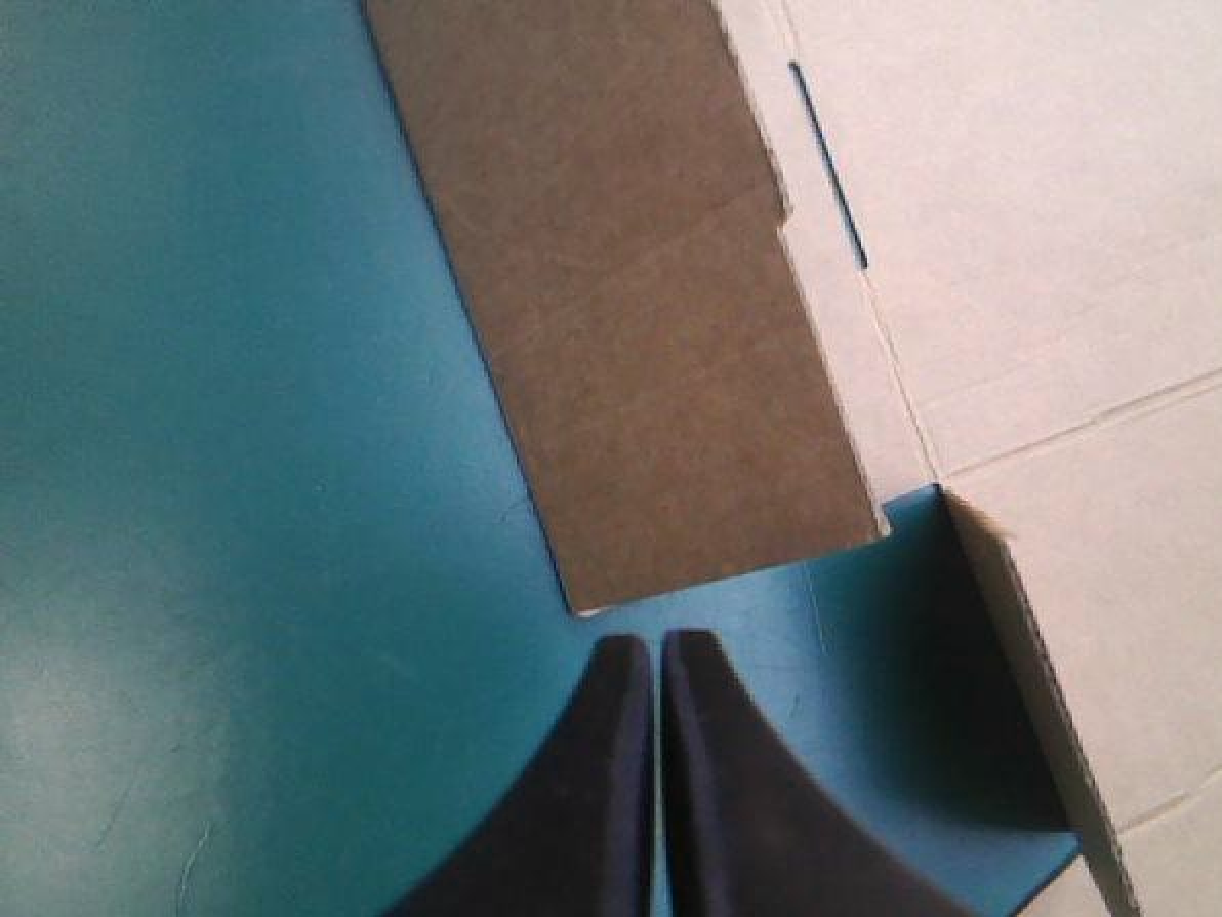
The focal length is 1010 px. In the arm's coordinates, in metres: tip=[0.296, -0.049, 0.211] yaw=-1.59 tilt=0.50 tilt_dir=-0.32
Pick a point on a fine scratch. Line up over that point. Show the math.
Fine scratch: at (185, 881)
Where the gripper would land: (569, 631)
Gap right in the picture ~ -0.090 m
Gap up in the picture ~ -0.053 m
Picture right, in the arm's axes = (cos(yaw), sin(yaw)) = (cos(-1.59), sin(-1.59)) = (-0.019, -1.000)
Picture up, in the arm's axes = (-sin(yaw), cos(yaw)) = (1.000, -0.019)
Move = gap right * picture right + gap up * picture up = -0.090 * (-0.019, -1.000) + (-0.053) * (1.000, -0.019) = (-0.051, 0.091) m
Goal = tip + move = (0.296, -0.049) + (-0.051, 0.091) = (0.245, 0.042) m
Distance to move = sqrt((-0.051)**2 + 0.091**2) = 0.104 m
Already lined up (within 0.02 m)? 0.104 >= 0.02, so no
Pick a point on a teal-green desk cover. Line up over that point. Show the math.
Teal-green desk cover: at (294, 647)
Where the gripper would land: (569, 631)
Gap right in the picture ~ -0.066 m
Gap up in the picture ~ 0.000 m
Picture right, in the arm's axes = (cos(yaw), sin(yaw)) = (cos(-1.59), sin(-1.59)) = (-0.019, -1.000)
Picture up, in the arm's axes = (-sin(yaw), cos(yaw)) = (1.000, -0.019)
Move = gap right * picture right + gap up * picture up = -0.066 * (-0.019, -1.000) + 0.000 * (1.000, -0.019) = (0.001, 0.066) m
Goal = tip + move = (0.296, -0.049) + (0.001, 0.066) = (0.297, 0.017) m
Distance to move = sqrt(0.001**2 + 0.066**2) = 0.066 m
Already lined up (within 0.02 m)? 0.066 >= 0.02, so no
